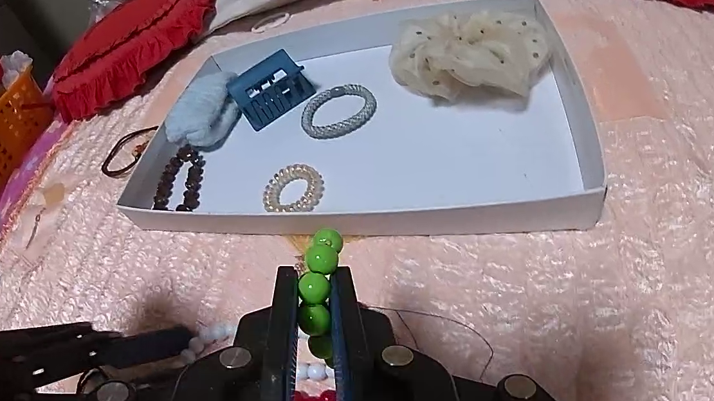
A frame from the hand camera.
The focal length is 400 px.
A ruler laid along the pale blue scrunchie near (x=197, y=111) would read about 8.4 cm.
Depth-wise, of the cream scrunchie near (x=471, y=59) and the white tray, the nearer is the white tray.
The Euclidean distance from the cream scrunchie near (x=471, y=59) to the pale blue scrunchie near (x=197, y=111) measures 22.7 cm.
